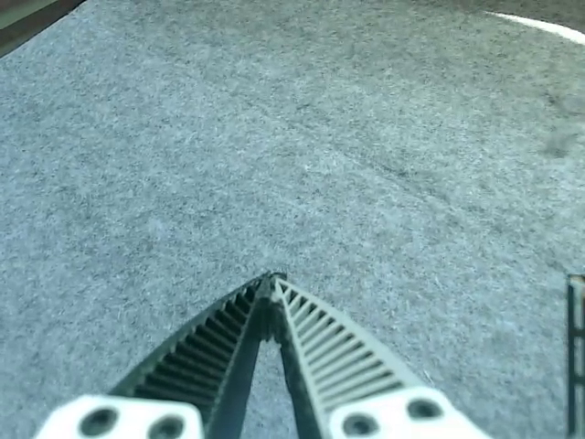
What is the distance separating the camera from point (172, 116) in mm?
300

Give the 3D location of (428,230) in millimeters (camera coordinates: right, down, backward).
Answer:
(76, 6, -231)

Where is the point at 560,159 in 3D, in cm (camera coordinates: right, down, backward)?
(16.1, -3.5, -24.8)

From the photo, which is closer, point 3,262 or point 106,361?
point 106,361

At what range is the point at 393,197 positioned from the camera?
0.245 metres

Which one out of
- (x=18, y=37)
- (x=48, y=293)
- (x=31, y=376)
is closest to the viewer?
(x=31, y=376)

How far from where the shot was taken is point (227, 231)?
0.798ft

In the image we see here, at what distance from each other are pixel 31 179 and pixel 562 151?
0.340 metres

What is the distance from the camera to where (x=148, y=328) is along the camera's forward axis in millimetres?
214

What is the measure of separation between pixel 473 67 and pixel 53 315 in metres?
0.315

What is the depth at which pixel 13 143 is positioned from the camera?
0.299 m

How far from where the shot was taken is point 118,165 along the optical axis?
0.279 meters

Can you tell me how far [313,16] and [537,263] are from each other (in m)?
0.261

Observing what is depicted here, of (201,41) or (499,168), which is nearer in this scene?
(499,168)

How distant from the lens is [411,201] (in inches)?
9.53

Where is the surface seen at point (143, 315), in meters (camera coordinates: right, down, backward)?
(-0.079, 0.051, -0.218)

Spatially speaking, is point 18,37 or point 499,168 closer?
point 499,168

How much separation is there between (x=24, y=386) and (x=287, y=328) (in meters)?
0.169

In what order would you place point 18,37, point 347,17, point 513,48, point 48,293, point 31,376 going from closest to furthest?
point 31,376 → point 48,293 → point 513,48 → point 347,17 → point 18,37

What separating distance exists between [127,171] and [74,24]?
0.655ft

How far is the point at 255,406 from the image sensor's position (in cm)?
18.9

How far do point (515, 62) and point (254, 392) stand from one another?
0.283m

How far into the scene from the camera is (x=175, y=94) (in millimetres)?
313
